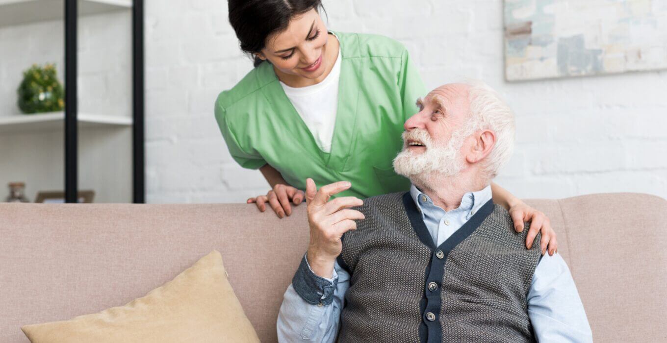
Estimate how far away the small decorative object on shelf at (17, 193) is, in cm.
293.6
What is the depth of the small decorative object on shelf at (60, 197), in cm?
294.9
